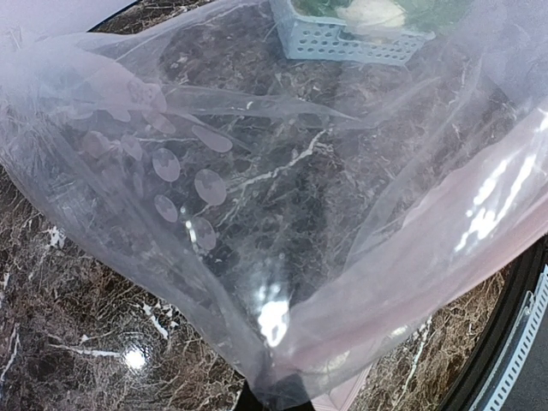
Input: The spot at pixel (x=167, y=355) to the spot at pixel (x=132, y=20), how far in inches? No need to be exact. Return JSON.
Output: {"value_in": 18}
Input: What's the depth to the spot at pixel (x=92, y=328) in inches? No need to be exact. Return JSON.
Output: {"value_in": 9}
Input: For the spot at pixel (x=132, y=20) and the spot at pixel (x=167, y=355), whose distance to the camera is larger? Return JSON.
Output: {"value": "spot at pixel (x=132, y=20)"}
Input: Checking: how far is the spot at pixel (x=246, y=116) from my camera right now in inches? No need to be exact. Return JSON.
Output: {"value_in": 12}
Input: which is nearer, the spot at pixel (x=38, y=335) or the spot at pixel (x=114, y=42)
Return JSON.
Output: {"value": "spot at pixel (x=38, y=335)"}
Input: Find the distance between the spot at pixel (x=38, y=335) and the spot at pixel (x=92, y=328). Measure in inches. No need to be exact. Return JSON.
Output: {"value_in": 3}
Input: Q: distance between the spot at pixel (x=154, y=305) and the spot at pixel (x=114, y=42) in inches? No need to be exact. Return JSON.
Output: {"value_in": 14}
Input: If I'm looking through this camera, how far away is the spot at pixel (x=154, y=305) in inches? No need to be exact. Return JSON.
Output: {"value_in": 10}
